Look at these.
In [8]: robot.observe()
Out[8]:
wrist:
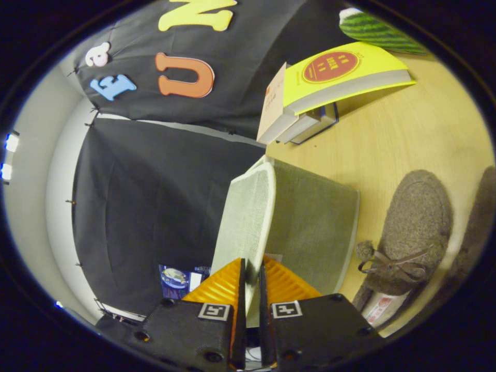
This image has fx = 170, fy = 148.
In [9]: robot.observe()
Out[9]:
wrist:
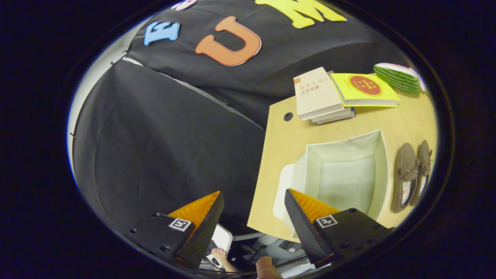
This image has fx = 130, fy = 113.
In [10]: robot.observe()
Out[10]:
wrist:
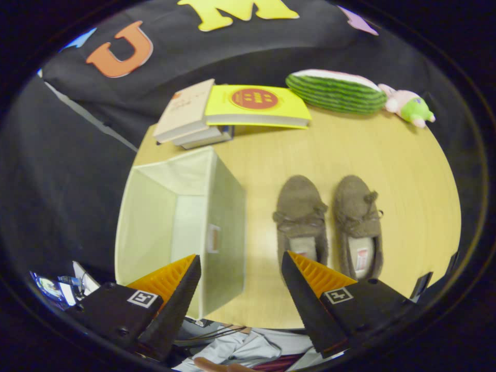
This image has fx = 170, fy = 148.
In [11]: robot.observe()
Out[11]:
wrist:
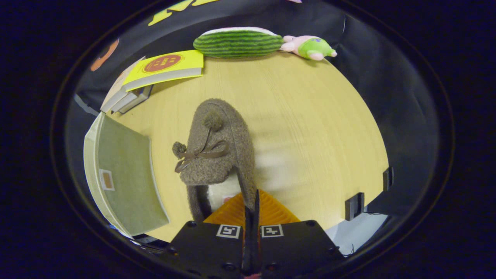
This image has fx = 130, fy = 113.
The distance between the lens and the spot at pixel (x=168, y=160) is 25.1 centimeters.
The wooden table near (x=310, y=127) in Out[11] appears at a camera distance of 27.0 centimeters.
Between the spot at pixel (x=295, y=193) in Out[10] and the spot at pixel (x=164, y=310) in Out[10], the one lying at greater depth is the spot at pixel (x=295, y=193) in Out[10].
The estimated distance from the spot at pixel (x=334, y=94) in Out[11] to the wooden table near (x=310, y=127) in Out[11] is 19.6 centimeters.
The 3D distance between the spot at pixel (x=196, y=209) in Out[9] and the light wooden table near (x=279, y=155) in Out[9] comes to 52.1 centimeters.
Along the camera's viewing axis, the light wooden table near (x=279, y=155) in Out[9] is 58.4 centimeters out.
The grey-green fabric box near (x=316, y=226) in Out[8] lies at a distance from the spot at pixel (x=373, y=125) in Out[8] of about 23.7 centimeters.
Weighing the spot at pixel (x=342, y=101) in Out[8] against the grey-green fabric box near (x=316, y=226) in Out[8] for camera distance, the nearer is the grey-green fabric box near (x=316, y=226) in Out[8].
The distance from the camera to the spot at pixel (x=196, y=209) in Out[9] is 9.5 centimeters.
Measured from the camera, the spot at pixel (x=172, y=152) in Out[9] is 69.4 centimeters away.
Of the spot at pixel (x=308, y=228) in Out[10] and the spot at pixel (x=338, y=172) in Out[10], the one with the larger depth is the spot at pixel (x=338, y=172) in Out[10].
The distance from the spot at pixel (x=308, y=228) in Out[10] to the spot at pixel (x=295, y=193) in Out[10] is 7.9 centimeters.
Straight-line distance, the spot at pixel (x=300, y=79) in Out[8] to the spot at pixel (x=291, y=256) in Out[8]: 38.7 centimeters.
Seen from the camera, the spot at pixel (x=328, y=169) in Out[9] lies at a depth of 36.9 centimeters.
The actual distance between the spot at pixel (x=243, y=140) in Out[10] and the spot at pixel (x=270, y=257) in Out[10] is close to 36.6 centimeters.
